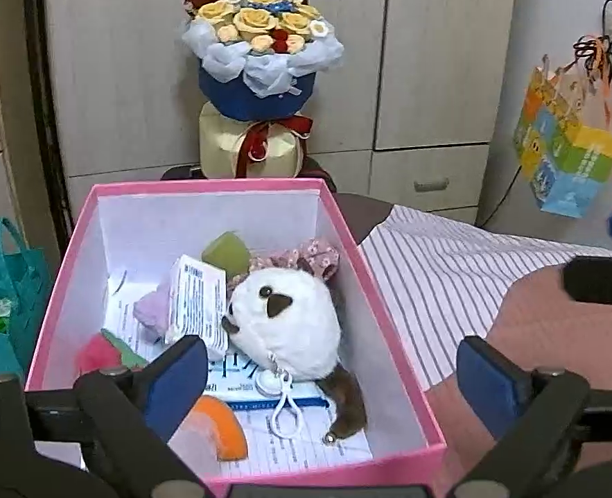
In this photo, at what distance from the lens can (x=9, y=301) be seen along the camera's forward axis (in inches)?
36.80

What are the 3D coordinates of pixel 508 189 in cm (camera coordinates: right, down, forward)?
(52.8, -15.4, 127.7)

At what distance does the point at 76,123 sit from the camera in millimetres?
968

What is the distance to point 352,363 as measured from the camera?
14.59 inches

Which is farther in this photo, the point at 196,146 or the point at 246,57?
the point at 196,146

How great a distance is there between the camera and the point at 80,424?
91 mm

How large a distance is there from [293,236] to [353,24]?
0.72m

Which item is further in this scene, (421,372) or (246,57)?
(246,57)

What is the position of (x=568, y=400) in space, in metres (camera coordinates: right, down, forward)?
(0.048, 0.029, 0.084)

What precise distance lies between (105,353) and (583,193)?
2.881ft

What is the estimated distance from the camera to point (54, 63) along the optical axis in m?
0.89

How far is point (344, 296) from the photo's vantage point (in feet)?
1.28

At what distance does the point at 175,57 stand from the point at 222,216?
2.110ft

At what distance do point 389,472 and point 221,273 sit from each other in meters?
0.23

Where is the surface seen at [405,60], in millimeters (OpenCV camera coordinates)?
(223, -422, 1097)

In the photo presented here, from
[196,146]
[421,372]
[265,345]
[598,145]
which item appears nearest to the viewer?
[265,345]

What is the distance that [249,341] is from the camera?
0.35 m

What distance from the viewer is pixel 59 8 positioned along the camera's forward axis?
0.83 meters

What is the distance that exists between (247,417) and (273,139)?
0.62 meters

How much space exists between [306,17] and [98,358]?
2.164ft

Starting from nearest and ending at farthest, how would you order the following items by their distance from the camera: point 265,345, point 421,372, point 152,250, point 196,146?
1. point 265,345
2. point 421,372
3. point 152,250
4. point 196,146

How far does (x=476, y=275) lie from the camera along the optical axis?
52.3 cm

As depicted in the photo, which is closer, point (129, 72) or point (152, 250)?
point (152, 250)
